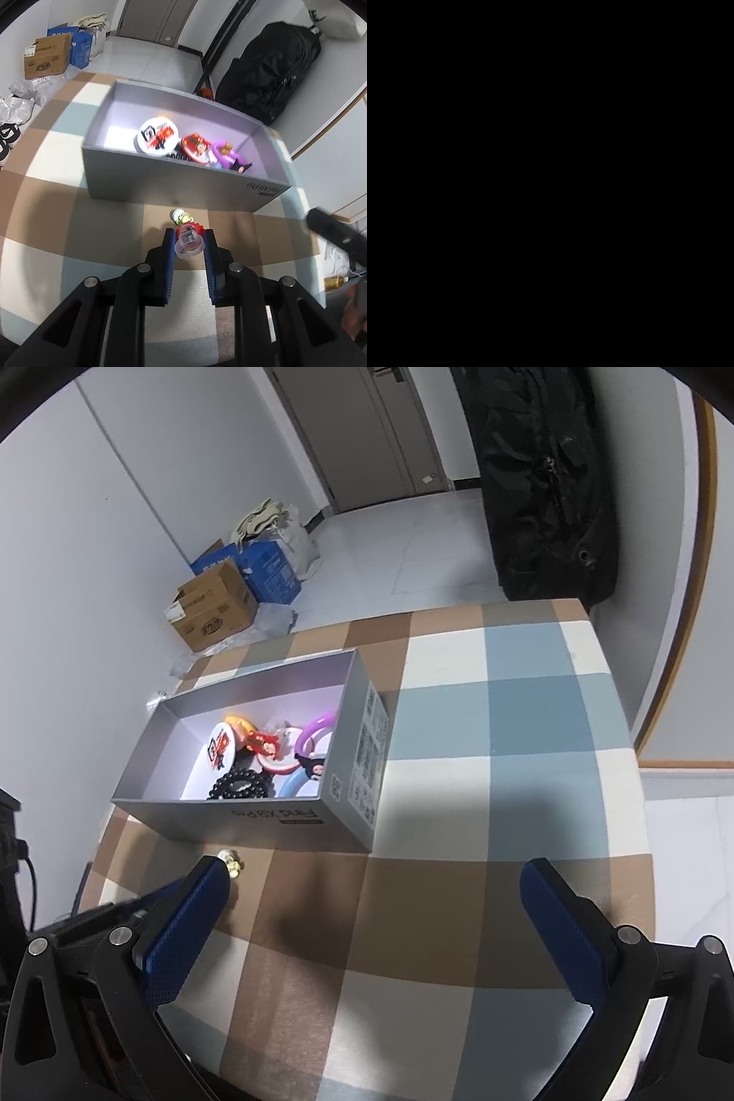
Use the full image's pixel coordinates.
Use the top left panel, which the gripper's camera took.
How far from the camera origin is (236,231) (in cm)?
17.4

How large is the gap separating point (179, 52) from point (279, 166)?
235.2 centimetres

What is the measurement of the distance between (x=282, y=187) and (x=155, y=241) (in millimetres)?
128

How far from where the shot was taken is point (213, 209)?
17.7cm

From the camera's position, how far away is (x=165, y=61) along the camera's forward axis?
1.42m

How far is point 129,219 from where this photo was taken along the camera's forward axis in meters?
0.14

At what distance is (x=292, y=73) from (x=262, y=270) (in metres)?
0.48

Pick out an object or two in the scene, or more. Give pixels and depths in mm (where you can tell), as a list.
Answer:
- red charm (195, 144): 187 mm
- grey open box (160, 181): 126 mm
- purple bangle (221, 157)
- round white badge (156, 137): 172 mm
- small pale trinket (181, 216): 152 mm

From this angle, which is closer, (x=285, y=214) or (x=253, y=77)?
(x=285, y=214)

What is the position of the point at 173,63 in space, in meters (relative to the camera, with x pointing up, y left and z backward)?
(1.216, 0.106, -1.451)

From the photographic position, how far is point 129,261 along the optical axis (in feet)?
0.40

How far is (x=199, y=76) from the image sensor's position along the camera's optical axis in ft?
4.78

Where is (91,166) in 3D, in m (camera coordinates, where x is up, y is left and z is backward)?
(0.012, 0.061, -0.104)

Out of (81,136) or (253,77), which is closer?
(81,136)

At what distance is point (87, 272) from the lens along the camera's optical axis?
104 mm

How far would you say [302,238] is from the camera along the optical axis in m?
0.21

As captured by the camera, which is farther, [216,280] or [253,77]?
[253,77]

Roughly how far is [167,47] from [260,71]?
2050 millimetres
